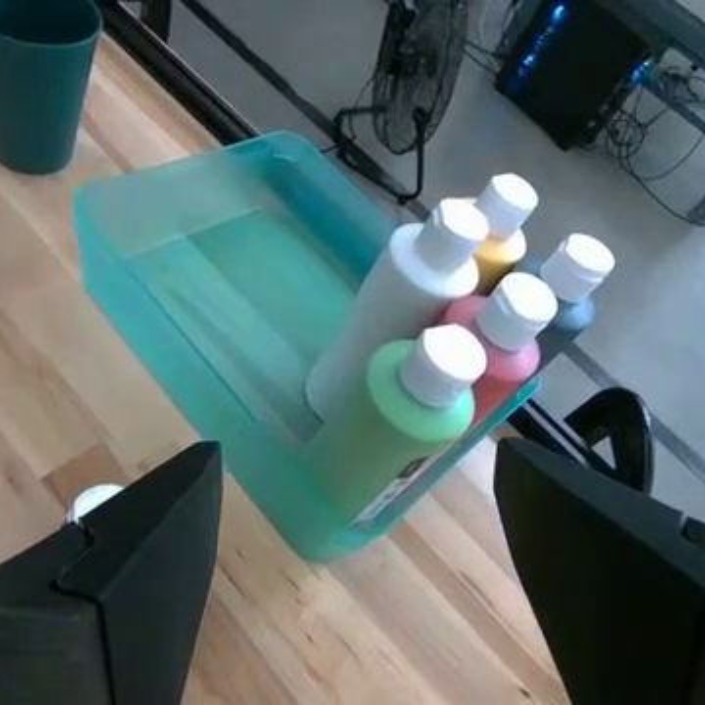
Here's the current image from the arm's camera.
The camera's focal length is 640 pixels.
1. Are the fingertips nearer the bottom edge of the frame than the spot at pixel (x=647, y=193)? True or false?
true
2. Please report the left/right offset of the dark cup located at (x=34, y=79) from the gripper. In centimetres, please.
left 17.8 centimeters
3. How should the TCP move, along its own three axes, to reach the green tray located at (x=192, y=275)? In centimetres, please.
left 9.3 centimeters, down 4.9 centimeters and forward 33.5 centimeters
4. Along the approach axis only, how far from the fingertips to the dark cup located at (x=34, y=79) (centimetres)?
31.6 centimeters
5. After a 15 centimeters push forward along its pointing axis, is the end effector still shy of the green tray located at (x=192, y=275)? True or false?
true
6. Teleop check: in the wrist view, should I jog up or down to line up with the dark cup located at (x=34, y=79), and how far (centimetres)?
up 7.6 centimeters
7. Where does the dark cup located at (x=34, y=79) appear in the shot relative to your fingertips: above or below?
above
